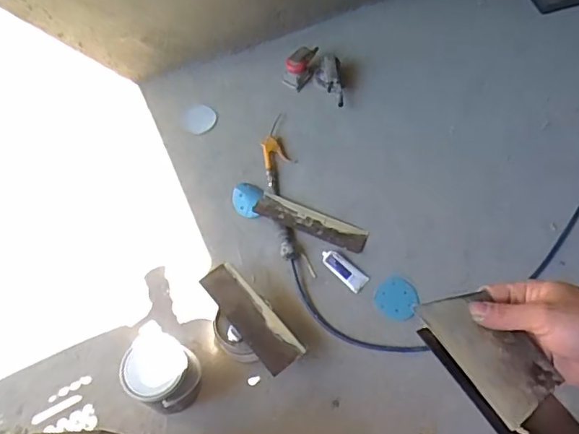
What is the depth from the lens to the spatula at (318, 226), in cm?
158.1
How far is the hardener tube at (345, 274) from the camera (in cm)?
151.6
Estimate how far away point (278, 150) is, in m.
1.706
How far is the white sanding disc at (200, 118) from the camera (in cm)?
176.4
